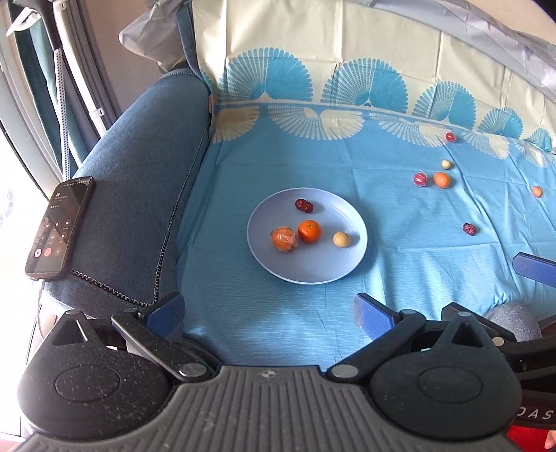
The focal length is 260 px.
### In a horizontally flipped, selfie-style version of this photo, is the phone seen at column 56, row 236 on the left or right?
Right

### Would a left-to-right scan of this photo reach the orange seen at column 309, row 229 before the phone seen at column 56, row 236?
No

